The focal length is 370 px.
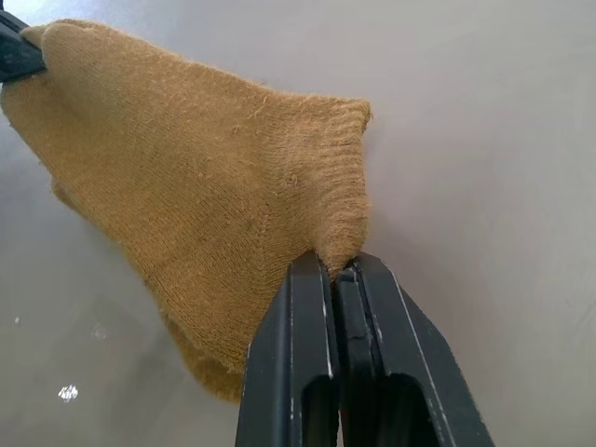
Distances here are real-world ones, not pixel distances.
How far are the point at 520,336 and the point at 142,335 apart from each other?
12.8 cm

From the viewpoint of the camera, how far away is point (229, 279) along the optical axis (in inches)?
4.28

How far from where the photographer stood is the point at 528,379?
0.343ft

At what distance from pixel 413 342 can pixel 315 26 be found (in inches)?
7.82

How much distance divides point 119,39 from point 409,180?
13.2 cm

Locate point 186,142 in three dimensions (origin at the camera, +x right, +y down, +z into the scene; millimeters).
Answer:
(-38, -29, 131)

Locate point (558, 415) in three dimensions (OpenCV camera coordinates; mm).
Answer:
(73, 53, 100)

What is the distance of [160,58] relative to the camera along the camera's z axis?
0.482 feet

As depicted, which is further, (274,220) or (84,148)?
(84,148)

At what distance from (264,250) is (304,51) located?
138 millimetres

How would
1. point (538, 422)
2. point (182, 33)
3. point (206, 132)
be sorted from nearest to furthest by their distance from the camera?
point (538, 422), point (206, 132), point (182, 33)

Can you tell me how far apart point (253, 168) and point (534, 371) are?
0.104 metres

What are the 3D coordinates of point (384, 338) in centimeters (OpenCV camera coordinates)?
(1.6, 2.0, 6.2)

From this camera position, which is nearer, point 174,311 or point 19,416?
point 174,311

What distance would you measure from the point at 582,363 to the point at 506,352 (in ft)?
0.065

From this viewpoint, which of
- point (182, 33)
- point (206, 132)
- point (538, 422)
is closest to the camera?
point (538, 422)

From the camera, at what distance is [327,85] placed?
0.183 m

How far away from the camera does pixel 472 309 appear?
116mm

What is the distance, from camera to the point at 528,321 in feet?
0.367

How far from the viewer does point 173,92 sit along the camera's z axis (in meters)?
0.140

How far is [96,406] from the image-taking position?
13.3 centimetres

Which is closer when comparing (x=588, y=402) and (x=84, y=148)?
(x=588, y=402)

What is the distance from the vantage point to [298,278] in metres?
0.074
